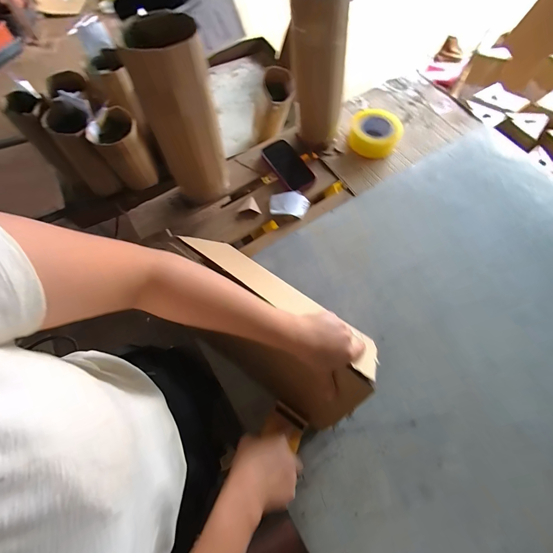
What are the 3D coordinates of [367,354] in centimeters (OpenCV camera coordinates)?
(13.2, 11.3, 40.7)

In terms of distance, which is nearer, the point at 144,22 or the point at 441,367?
the point at 144,22

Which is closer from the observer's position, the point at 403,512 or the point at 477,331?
the point at 403,512

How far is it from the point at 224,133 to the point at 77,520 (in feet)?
4.269

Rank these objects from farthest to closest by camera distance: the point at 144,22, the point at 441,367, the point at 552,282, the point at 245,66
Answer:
the point at 245,66 > the point at 552,282 > the point at 441,367 > the point at 144,22

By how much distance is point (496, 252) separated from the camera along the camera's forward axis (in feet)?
2.024

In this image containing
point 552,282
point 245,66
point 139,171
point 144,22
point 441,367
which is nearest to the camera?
point 144,22

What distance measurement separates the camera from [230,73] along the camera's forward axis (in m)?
1.333

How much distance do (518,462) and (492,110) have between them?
56.23 inches

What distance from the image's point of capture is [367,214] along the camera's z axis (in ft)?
2.148

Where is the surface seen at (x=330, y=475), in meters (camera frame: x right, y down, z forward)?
(0.091, 0.334, 0.468)

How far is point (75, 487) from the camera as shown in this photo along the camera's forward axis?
14.2cm

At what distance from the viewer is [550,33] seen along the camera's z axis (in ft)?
4.368

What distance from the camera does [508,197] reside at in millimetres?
665

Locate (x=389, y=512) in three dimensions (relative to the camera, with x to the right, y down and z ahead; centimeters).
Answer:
(18.0, 37.6, 44.4)

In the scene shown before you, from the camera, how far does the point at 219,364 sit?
52.0 centimetres

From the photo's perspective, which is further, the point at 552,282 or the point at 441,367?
the point at 552,282

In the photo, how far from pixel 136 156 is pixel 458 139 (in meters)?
0.898

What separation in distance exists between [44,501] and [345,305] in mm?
514

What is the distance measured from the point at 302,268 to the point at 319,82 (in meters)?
0.386

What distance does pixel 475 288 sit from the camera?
1.929 feet

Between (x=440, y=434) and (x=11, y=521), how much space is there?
556 millimetres

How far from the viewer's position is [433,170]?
69.1 cm
